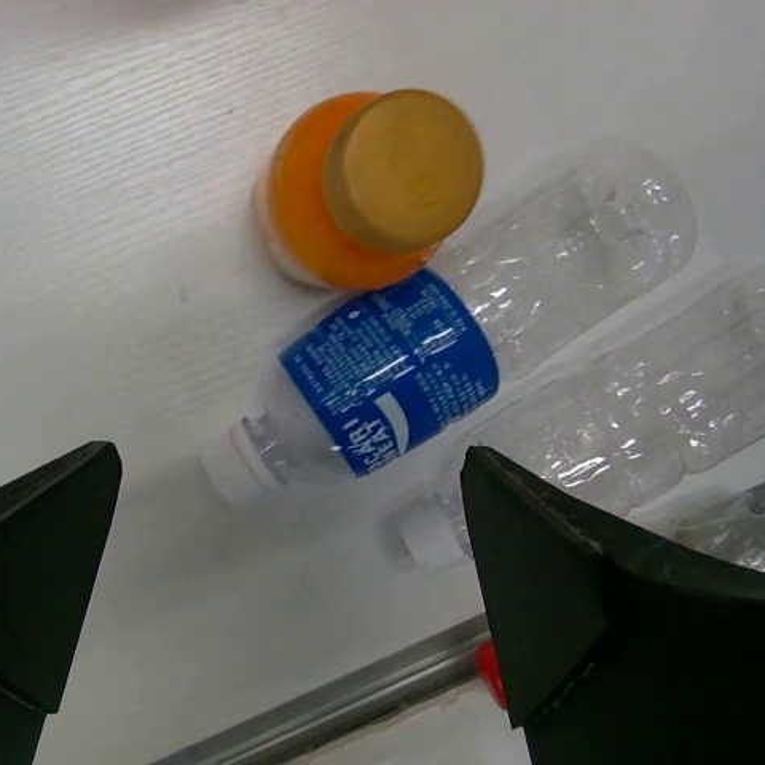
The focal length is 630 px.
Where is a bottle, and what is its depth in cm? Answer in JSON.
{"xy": [373, 176], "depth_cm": 15.6}
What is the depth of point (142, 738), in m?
0.300
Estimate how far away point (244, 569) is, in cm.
29.3
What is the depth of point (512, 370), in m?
0.294
